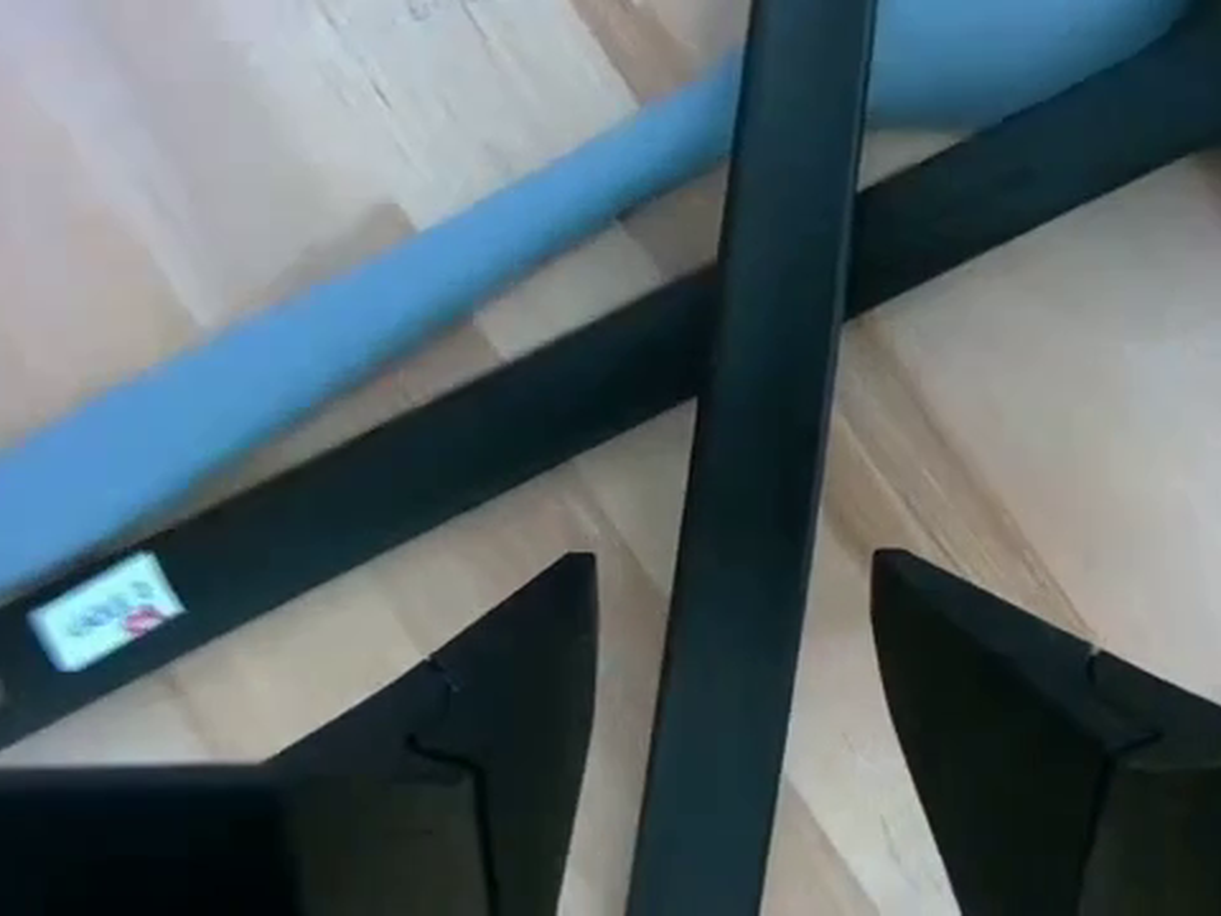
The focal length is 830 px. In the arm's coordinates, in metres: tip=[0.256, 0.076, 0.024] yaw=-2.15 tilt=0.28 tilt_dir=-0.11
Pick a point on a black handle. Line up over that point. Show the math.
Black handle: pixel (759, 436)
Going straight down, the gripper lands at: (754, 569)
Offset right in the image: about 0.000 m
Offset up in the image: about 0.019 m
Image right, in the arm's axes = (cos(yaw), sin(yaw)) = (cos(-2.15), sin(-2.15)) = (-0.547, -0.837)
Image up, in the arm's axes = (-sin(yaw), cos(yaw)) = (0.837, -0.547)
Move = offset right * image right + offset up * image up = 0.000 * (-0.547, -0.837) + 0.019 * (0.837, -0.547) = (0.016, -0.010) m
New position = tip + move = (0.256, 0.076) + (0.016, -0.010) = (0.272, 0.066) m
Length of the move = sqrt(0.016^2 + (-0.010)^2) = 0.019 m
Lined up already (within 0.02 m)? 0.019 < 0.02, so yes
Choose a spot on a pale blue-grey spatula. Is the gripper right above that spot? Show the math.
Pale blue-grey spatula: pixel (321, 357)
Going straight down, the gripper lands at: (754, 569)
Offset right in the image: about -0.073 m
Offset up in the image: about 0.031 m
Image right, in the arm's axes = (cos(yaw), sin(yaw)) = (cos(-2.15), sin(-2.15)) = (-0.547, -0.837)
Image up, in the arm's axes = (-sin(yaw), cos(yaw)) = (0.837, -0.547)
Move = offset right * image right + offset up * image up = -0.073 * (-0.547, -0.837) + 0.031 * (0.837, -0.547) = (0.066, 0.044) m
New position = tip + move = (0.256, 0.076) + (0.066, 0.044) = (0.322, 0.120) m
Length of the move = sqrt(0.066^2 + 0.044^2) = 0.079 m
Lined up (within 0.02 m)? 0.079 >= 0.02, so no
